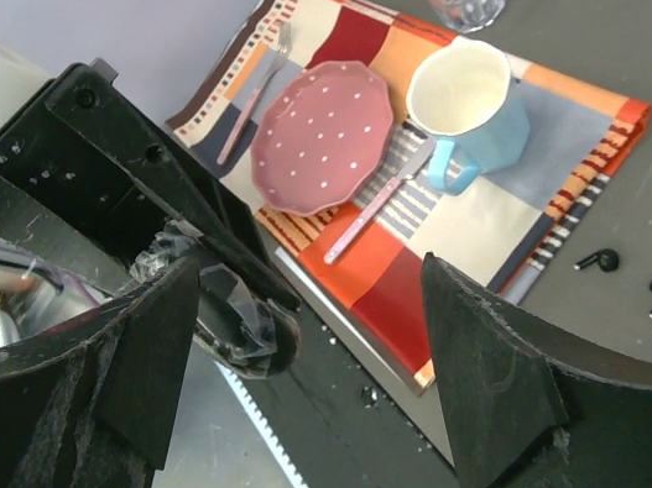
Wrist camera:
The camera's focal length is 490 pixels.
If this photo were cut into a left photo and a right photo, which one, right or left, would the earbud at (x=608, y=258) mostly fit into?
right
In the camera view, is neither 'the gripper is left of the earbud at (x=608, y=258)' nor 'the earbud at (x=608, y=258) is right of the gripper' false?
yes
